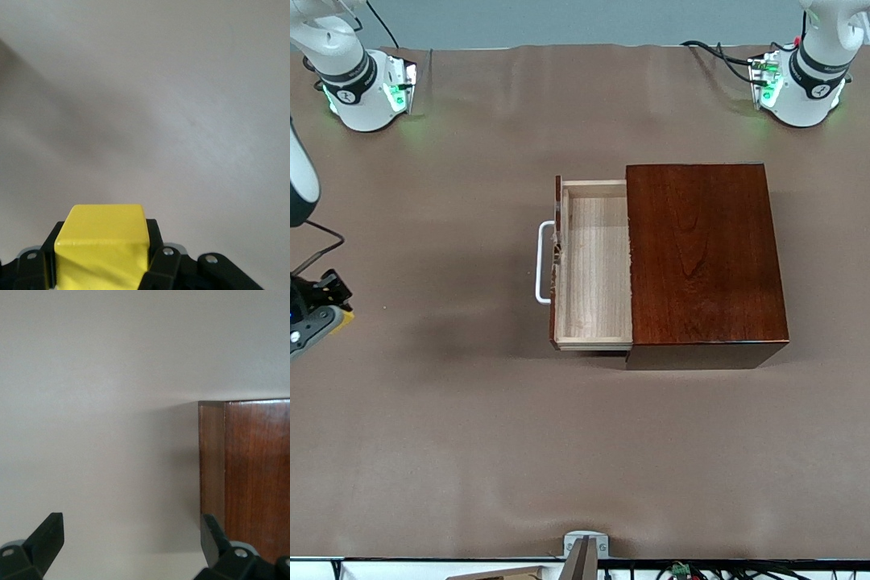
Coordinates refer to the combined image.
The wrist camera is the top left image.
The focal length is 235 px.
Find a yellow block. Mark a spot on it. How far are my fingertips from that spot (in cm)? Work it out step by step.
Where the fingertips would meet: pixel (106, 231), depth ≈ 16.4 cm
Yellow block: pixel (101, 244), depth ≈ 12.1 cm
Forward = object depth - fingertip depth = 12.1 - 16.4 = -4.3 cm
Right of the fingertips ≈ 0.1 cm
Down from the fingertips ≈ -0.8 cm
Total distance = sqrt(forward^2 + right^2 + down^2) = sqrt((-4.3)^2 + 0.1^2 + (-0.8)^2) = 4.4 cm
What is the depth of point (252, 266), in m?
0.403
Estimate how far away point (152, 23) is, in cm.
35.4
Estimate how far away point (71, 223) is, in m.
0.140
